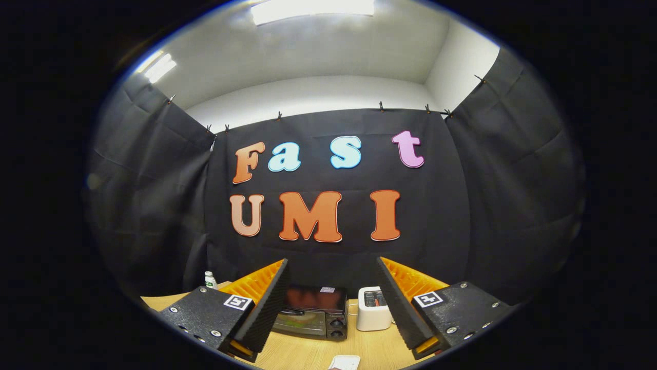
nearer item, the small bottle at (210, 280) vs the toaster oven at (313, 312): The toaster oven.
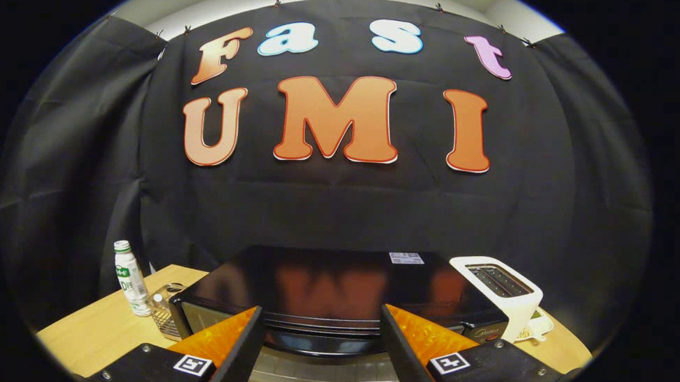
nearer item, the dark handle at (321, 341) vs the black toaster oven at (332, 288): The dark handle.
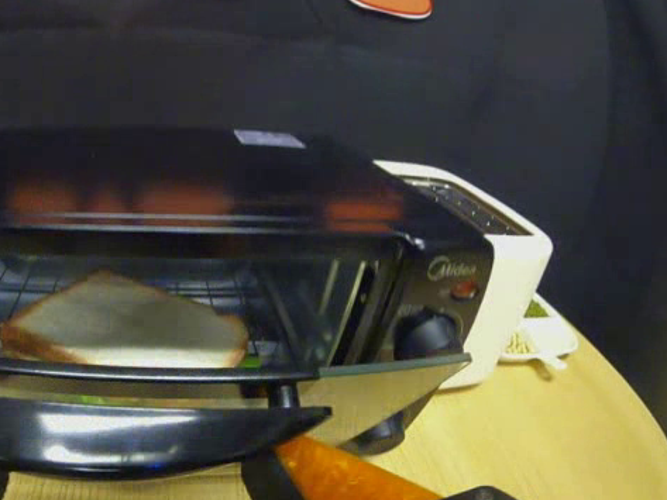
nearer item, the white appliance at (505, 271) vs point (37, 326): Point (37, 326).
